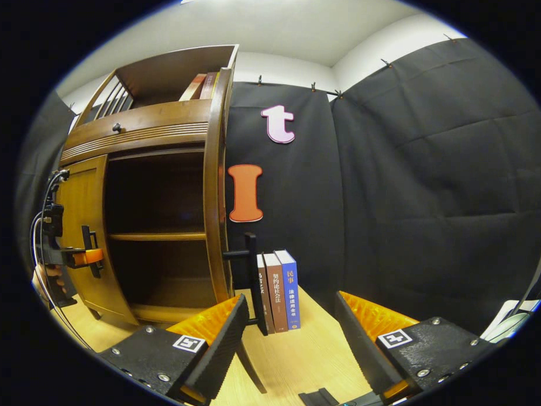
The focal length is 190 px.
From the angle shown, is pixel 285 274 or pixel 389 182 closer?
pixel 285 274

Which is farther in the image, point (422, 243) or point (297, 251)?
point (297, 251)

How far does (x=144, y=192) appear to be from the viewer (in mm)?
733

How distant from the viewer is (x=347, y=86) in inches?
69.70

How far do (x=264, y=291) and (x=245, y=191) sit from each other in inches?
25.97

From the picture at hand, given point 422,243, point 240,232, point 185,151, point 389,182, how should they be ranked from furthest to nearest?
point 240,232 > point 389,182 > point 422,243 > point 185,151

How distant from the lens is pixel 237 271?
90.6 centimetres

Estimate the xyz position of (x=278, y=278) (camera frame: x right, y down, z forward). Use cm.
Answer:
(2.0, 23.4, 47.7)

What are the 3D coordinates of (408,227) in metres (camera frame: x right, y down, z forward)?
(0.599, 0.116, 0.649)

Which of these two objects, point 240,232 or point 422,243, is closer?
point 422,243

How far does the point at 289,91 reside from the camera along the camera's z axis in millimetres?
1145

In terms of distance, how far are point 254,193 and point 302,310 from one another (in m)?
0.70

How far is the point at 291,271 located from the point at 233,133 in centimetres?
92.0

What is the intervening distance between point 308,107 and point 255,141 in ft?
1.67

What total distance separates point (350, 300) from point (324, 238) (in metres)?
0.94

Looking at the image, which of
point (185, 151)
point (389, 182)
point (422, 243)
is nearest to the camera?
point (185, 151)

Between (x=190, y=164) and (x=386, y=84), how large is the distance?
1.15 meters

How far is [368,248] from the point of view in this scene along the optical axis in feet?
2.78

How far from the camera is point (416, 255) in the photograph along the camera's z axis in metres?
0.58

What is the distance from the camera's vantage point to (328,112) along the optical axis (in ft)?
3.74

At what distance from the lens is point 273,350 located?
367 millimetres

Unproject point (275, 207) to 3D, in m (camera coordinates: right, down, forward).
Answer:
(0.029, 0.031, 1.024)

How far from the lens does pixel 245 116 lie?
1.05 m
